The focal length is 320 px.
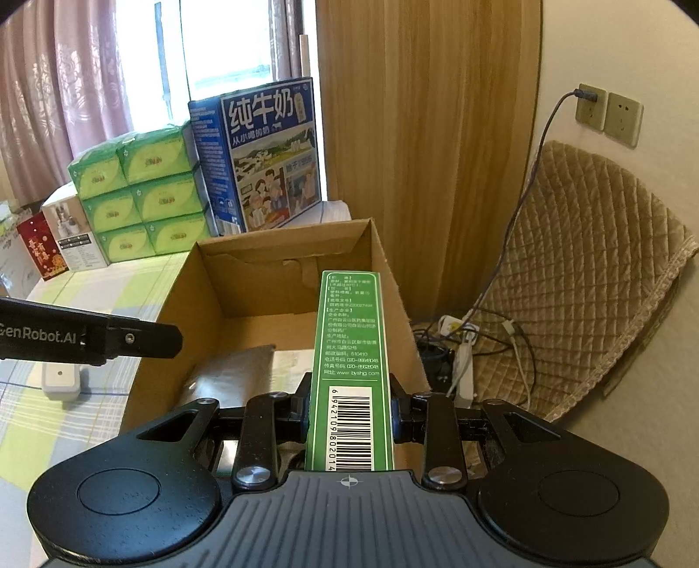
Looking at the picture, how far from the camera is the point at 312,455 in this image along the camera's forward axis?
93 millimetres

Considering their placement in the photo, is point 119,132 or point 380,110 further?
point 119,132

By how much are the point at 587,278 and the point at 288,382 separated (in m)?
0.524

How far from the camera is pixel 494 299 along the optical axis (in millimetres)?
754

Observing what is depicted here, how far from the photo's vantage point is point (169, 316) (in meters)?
0.277

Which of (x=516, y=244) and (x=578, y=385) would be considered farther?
(x=516, y=244)

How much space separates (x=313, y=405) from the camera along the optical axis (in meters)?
0.106

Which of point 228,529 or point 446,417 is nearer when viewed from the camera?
point 228,529

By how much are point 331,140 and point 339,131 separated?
2.4cm

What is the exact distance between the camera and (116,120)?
3.341 ft

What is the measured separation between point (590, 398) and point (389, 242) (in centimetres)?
60.2

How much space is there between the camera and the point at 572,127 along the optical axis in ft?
1.585

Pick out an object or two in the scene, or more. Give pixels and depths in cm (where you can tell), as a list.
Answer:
- quilted chair (590, 271): 45.8 cm
- open cardboard box (385, 273)
- silver foil pouch (232, 376)
- blue milk carton (262, 153): 49.9 cm

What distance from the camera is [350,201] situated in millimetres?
692

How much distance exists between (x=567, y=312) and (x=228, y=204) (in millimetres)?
652

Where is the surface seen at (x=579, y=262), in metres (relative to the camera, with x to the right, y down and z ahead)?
(0.428, -0.075, 0.485)

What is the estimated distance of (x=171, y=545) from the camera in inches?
1.37

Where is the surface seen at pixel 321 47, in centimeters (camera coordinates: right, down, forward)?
(-4.5, -47.3, 46.7)
